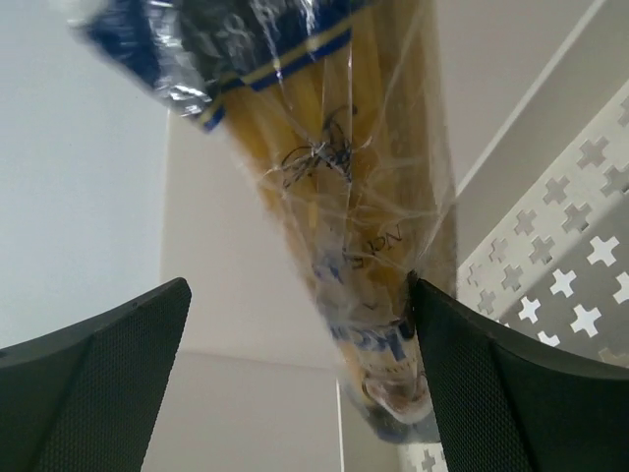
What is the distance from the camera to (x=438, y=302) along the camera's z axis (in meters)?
0.115

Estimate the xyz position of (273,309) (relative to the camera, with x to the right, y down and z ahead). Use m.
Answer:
(-0.066, 0.112, 0.625)

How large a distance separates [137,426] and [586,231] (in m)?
0.170

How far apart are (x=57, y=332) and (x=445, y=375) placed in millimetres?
99

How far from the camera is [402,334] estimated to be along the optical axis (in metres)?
0.136

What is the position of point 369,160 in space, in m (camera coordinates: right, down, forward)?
(0.015, -0.021, 0.105)

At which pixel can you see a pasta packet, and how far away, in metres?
[364,197], 0.110 metres

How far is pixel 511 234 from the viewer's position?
0.191m

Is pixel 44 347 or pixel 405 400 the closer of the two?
pixel 44 347

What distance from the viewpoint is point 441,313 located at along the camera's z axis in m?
0.111

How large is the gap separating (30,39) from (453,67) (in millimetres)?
395

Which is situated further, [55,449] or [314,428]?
[314,428]

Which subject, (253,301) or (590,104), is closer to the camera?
(590,104)

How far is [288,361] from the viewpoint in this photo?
75.9 cm

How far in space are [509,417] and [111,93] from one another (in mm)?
447

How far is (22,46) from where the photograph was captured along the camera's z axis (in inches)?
14.28

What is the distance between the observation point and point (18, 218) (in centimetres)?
51.6

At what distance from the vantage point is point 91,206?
0.503 metres
